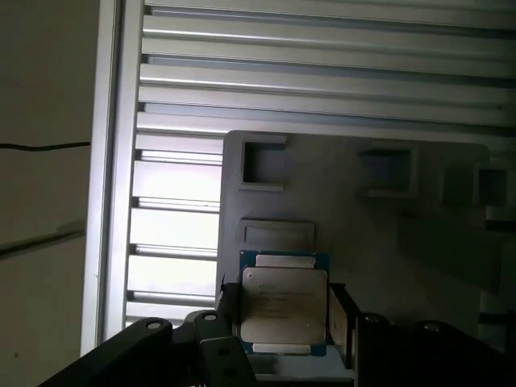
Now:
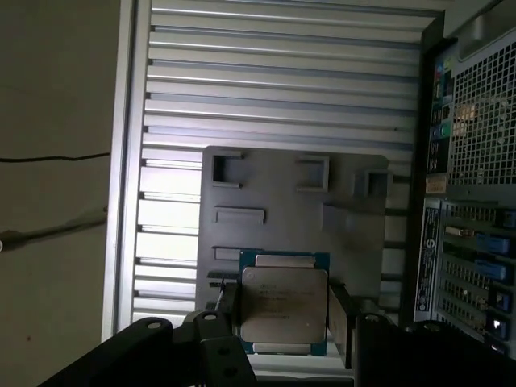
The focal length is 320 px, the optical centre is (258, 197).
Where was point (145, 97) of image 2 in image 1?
[140, 62]
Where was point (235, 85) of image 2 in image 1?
[269, 45]
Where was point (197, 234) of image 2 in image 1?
[215, 257]
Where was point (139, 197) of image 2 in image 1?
[132, 206]
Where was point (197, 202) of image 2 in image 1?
[216, 212]
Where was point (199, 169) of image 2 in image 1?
[218, 165]
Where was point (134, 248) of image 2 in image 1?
[124, 278]
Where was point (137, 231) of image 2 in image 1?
[129, 253]
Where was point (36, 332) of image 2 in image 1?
[23, 351]
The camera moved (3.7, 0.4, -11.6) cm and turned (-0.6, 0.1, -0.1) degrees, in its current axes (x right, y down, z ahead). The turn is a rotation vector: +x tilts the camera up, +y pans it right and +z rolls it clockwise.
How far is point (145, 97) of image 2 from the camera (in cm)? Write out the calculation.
Match in image 1: (140, 62)
Lens distortion: small
With the camera's turn undone = (140, 62) rotated by (0.6, -0.1, 0.1) degrees = (139, 58)
Parallax in y = 58 − 97 = -39 px
Pixels from centre = 58 − 197 = -139 px
Depth = (focal length × move down − pixels from centre × move ahead) ÷ parallax = (320 × 0.4 − (-139) × (-11.6)) ÷ (-39) = (128 − 1612.4) ÷ (-39) = -1484.4 ÷ (-39) = 38.1 cm
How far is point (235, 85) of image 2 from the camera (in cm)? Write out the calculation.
Match in image 1: (269, 45)
Lens distortion: small
With the camera's turn undone = (269, 45) rotated by (0.6, -0.1, 0.1) degrees = (269, 41)
Parallax in y = 41 − 85 = -44 px
Pixels from centre = 41 − 197 = -156 px
Depth = (focal length × move down − pixels from centre × move ahead) ÷ parallax = (320 × 0.4 − (-156) × (-11.6)) ÷ (-44) = (128 − 1809.6) ÷ (-44) = -1681.6 ÷ (-44) = 38.2 cm
